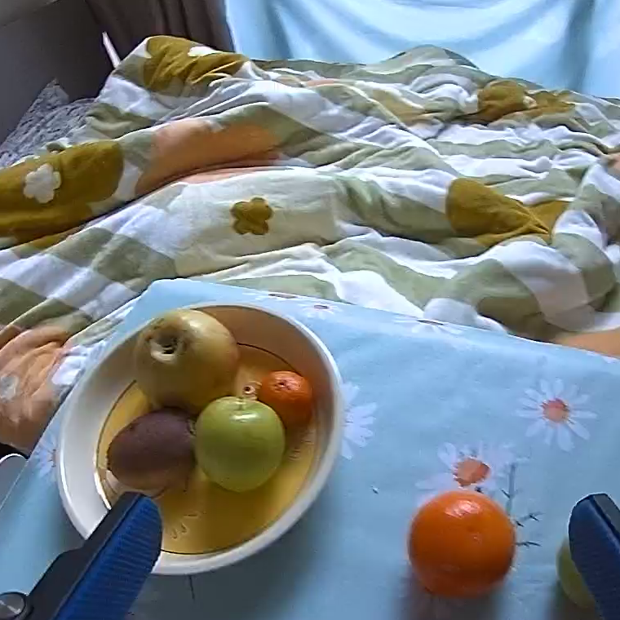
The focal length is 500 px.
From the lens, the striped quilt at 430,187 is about 71.4 cm away.
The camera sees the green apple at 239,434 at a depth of 26.9 cm.
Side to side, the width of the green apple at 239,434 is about 5.2 cm.
